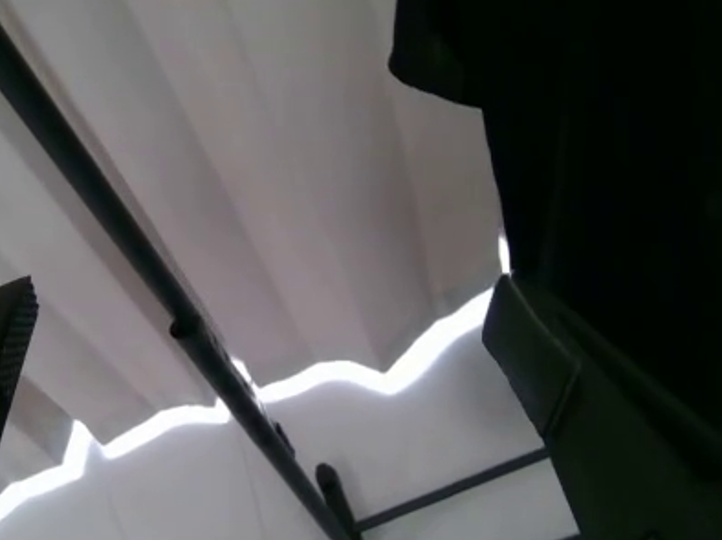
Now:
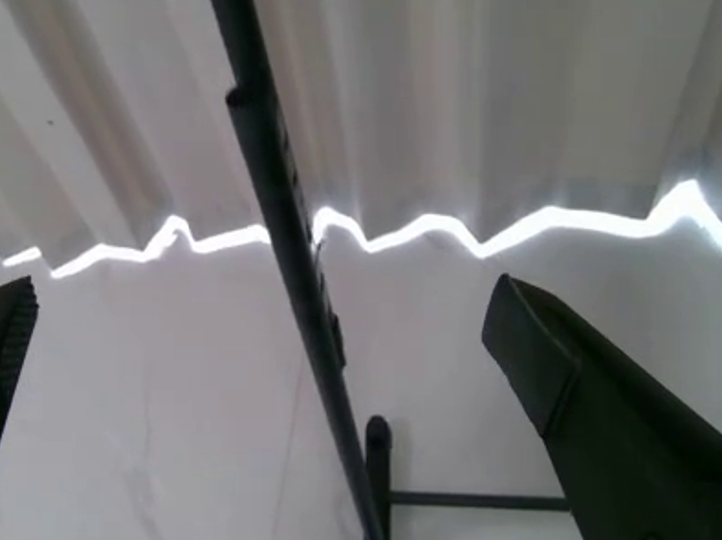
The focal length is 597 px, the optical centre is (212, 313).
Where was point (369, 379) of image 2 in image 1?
[302, 433]
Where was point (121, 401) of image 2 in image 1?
[98, 536]
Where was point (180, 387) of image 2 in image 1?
[147, 502]
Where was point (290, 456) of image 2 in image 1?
[265, 525]
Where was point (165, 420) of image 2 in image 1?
[145, 537]
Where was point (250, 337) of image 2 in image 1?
[190, 434]
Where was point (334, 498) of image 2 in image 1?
out of view
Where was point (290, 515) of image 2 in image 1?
out of view
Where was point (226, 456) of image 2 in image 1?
out of view
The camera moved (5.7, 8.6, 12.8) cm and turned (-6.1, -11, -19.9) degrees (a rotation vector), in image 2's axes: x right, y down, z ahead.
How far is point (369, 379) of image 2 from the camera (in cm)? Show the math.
In image 1: (302, 433)
Lens distortion: small
Without the rotation = (302, 433) rotated by (6.1, 11, 19.9) degrees = (382, 417)
Parallax in y = 417 - 379 = 38 px
Pixels from centre = 417 - 313 = 104 px
Depth = (focal length × move down - pixels from centre × move ahead) / parallax = (597 × 8.6 - 104 × 12.8) / 38 = (5134.2 - 1331.2) / 38 = 3803 / 38 = 100.1 cm
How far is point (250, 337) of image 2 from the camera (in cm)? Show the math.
In image 1: (190, 434)
Lens distortion: small
Without the rotation = (190, 434) rotated by (6.1, 11, 19.9) degrees = (274, 376)
Parallax in y = 376 - 337 = 39 px
Pixels from centre = 376 - 313 = 63 px
Depth = (focal length × move down - pixels from centre × move ahead) / parallax = (597 × 8.6 - 63 × 12.8) / 39 = (5134.2 - 806.4) / 39 = 4327.8 / 39 = 111.0 cm
